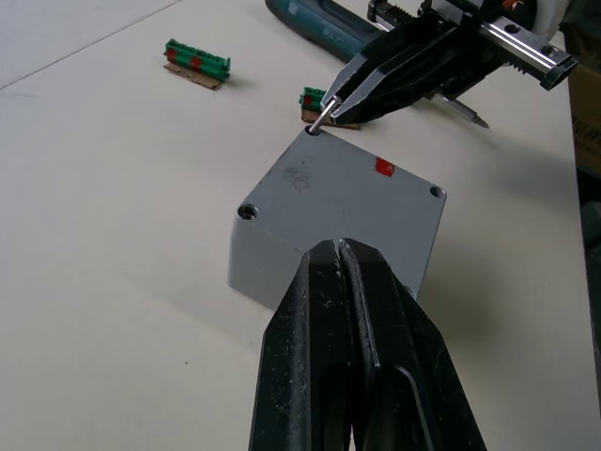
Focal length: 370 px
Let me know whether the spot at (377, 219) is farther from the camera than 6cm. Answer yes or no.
Yes.

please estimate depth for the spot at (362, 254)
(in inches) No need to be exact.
3in.

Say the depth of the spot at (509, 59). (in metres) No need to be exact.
0.16m.

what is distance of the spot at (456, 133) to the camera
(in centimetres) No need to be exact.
31cm.

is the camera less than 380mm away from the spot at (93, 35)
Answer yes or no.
Yes.

